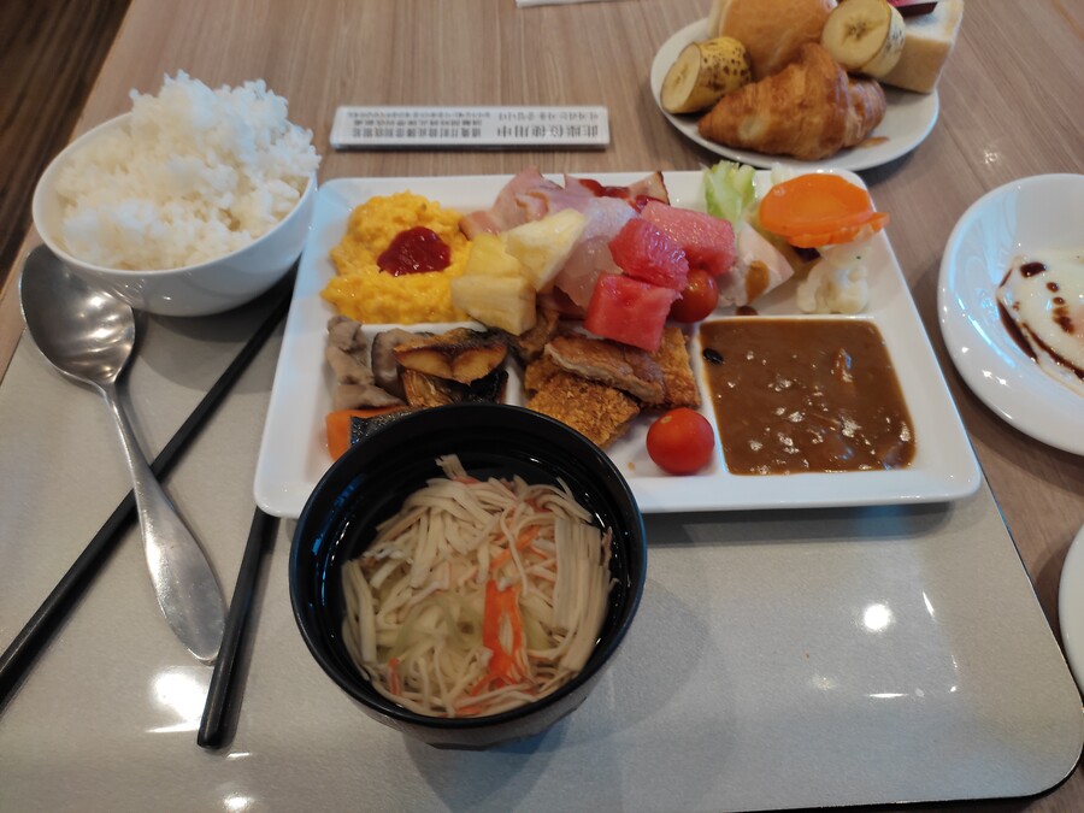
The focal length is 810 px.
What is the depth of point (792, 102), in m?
0.393
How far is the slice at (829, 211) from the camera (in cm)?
36.9
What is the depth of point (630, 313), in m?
0.315
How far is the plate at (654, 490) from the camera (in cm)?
35.9
